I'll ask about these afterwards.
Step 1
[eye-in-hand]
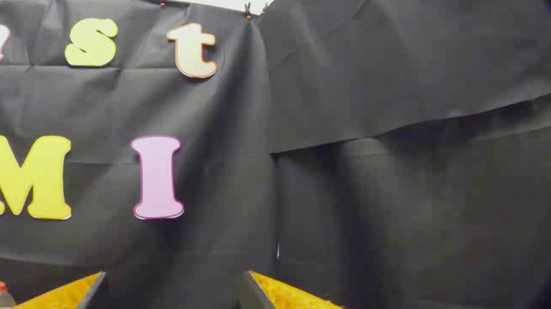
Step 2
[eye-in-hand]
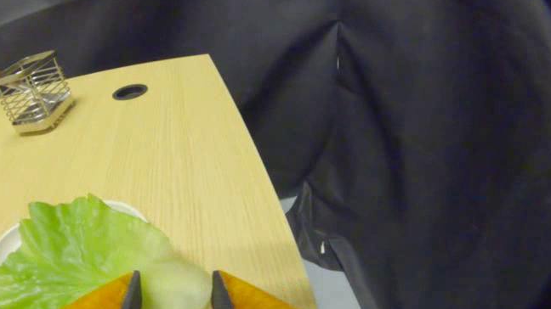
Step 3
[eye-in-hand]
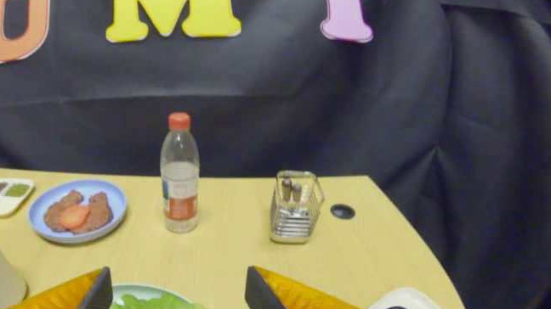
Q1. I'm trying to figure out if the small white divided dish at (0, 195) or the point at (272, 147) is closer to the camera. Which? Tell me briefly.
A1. The small white divided dish at (0, 195), it seems.

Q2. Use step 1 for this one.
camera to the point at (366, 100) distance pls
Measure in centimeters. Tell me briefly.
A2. Looks like 70.3 centimeters.

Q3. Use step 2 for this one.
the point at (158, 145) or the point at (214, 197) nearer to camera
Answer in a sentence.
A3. I'd say the point at (214, 197).

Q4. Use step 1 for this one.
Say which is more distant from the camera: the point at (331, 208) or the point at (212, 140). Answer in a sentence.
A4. That would be the point at (212, 140).

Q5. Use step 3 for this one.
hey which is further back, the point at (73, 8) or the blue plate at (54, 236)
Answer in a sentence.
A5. The point at (73, 8), it's more distant.

